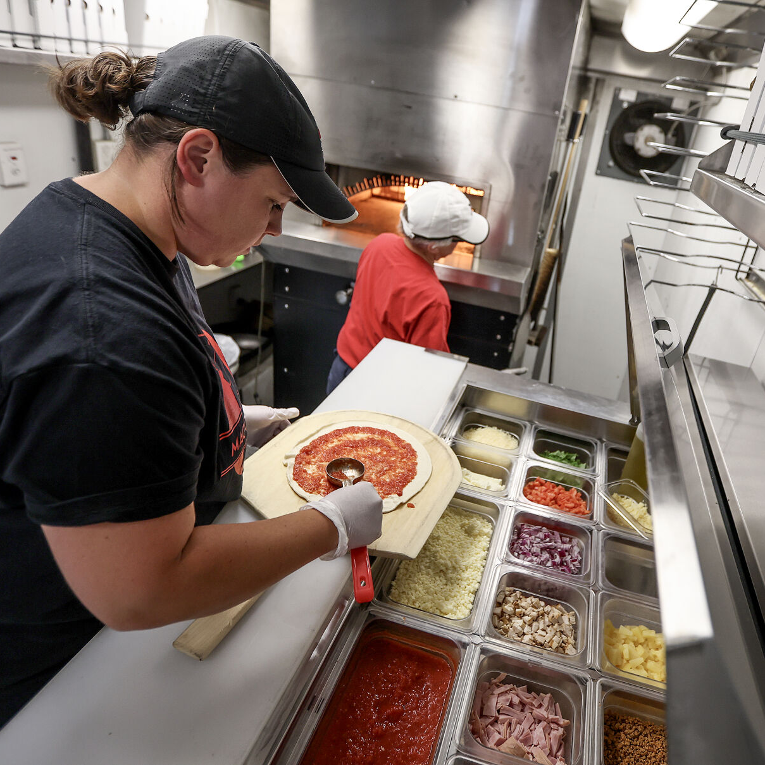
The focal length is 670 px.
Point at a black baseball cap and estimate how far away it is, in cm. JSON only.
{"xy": [247, 112], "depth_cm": 74.1}
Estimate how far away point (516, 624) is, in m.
1.103
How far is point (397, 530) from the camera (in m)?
1.088
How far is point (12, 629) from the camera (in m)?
0.834
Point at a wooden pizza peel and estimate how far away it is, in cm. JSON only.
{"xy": [287, 501], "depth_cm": 112.7}
